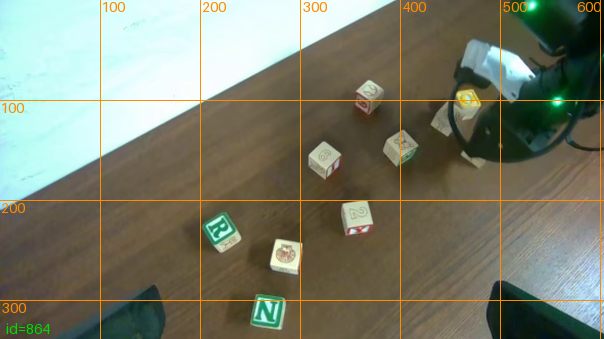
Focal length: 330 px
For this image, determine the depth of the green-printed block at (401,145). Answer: The green-printed block at (401,145) appears at a camera distance of 431 mm.
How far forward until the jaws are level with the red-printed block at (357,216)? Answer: Along where the gripper points, the separation between its tips and the red-printed block at (357,216) is 259 mm.
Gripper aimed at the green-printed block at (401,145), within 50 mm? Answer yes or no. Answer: No.
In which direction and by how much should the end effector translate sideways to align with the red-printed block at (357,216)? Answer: I need to move sideways to line up with the red-printed block at (357,216), and the move is 34 mm to the right.
